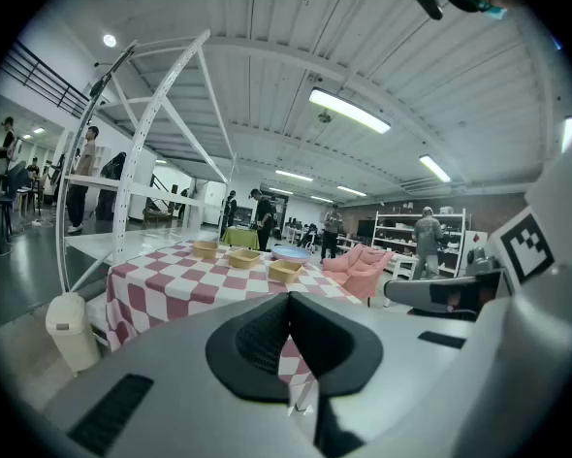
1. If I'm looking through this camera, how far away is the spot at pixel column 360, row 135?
Estimated at 7.7 ft.
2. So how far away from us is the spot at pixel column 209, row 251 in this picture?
Around 2.0 ft.
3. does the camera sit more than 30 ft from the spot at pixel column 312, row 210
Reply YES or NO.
NO
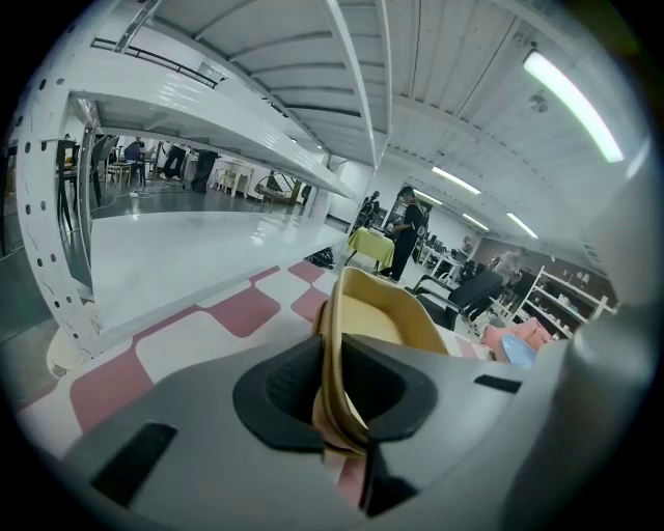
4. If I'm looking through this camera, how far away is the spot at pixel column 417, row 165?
Estimated at 11.4 ft.
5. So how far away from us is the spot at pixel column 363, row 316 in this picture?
Around 0.6 ft.
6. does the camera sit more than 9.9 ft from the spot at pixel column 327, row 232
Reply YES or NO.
NO
